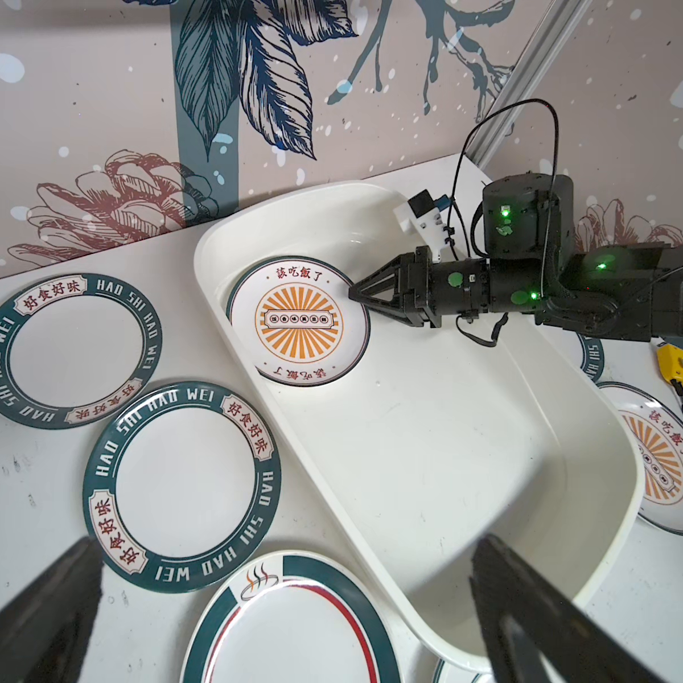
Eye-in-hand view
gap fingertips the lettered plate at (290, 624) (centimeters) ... 30
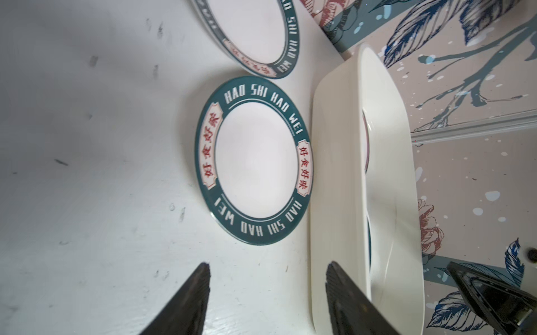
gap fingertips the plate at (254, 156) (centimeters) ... 14
